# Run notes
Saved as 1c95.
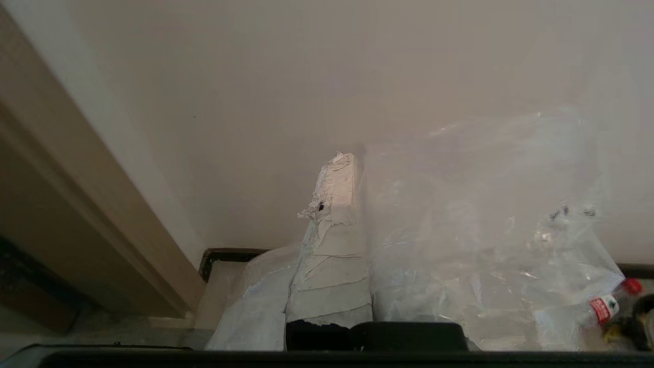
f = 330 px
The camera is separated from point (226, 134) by 54.4 cm.
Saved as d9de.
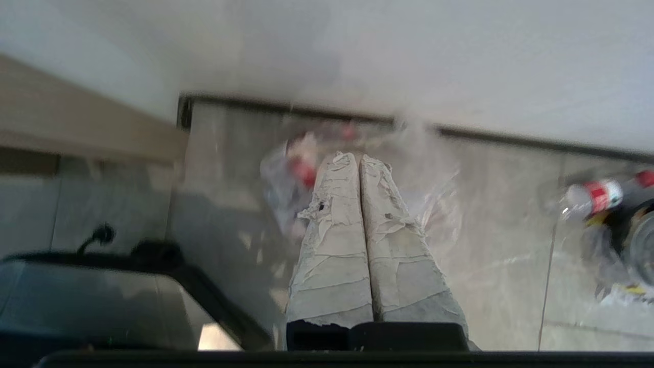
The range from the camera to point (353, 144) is 71.3 cm.
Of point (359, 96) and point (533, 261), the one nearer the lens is point (359, 96).
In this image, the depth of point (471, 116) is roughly 58.2 cm.
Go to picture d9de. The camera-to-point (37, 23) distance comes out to 34.8 cm.
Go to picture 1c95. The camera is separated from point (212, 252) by 81.7 cm.
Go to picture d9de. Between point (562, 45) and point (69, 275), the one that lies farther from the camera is point (69, 275).
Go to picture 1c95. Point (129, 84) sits 48.1 cm from the camera.
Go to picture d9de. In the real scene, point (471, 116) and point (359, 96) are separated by 20.3 cm, point to point.
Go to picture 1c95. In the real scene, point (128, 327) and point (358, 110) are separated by 69.4 cm, point to point.
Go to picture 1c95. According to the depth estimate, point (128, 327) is 73.4 cm from the camera.
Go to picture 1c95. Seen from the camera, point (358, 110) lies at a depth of 49.1 cm.
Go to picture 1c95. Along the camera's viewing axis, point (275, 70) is 45.3 cm out.
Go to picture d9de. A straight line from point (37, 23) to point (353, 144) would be 52.1 cm long.
